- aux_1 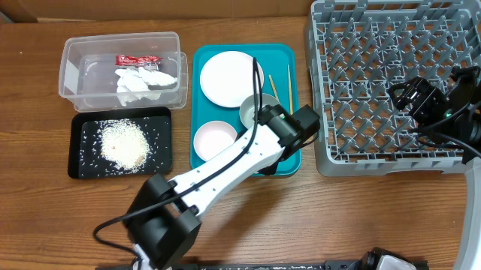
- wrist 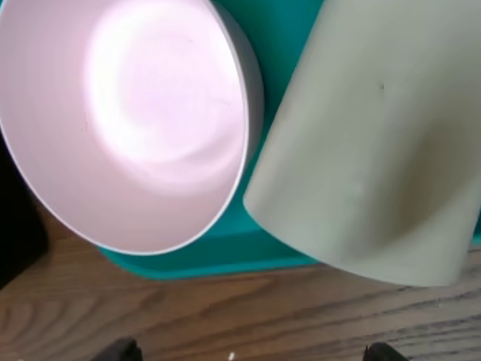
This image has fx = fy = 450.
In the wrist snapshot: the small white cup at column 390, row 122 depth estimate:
12cm.
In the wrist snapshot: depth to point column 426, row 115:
12cm.
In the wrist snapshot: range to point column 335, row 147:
12cm.
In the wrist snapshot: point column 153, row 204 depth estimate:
21cm.
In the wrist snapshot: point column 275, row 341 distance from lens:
23cm.
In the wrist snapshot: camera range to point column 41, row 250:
28cm.
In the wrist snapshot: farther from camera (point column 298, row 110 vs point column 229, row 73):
Point column 229, row 73.
